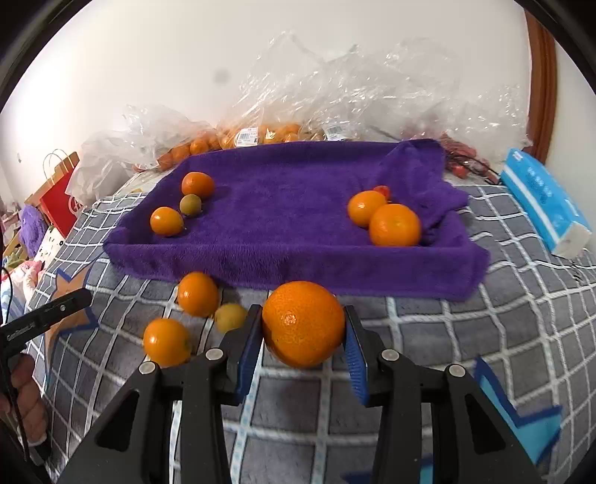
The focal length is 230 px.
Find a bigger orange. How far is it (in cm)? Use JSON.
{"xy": [303, 316], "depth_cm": 9.6}
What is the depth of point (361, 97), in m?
0.276
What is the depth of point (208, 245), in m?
0.153
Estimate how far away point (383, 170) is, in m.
0.248
